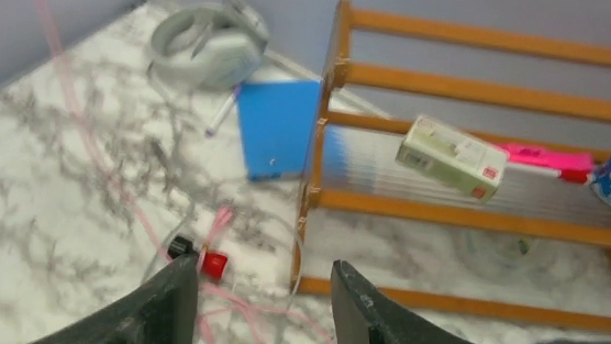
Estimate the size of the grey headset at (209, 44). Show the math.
Real span: about 18.1 cm
Edges: (175, 79), (248, 6)
Span in pixels = sqrt((248 - 175)^2 + (79 - 6)^2) = 103 px
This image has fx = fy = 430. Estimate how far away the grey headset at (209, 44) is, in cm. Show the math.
Depth = focal length * real span / span in pixels = 430 * 18.1 / 103 = 75.6 cm
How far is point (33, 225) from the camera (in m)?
0.59
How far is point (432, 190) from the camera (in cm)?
49.5
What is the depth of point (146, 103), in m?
0.74
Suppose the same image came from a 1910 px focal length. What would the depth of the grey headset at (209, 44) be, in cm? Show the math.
Depth = focal length * real span / span in pixels = 1910 * 18.1 / 103 = 335.6 cm
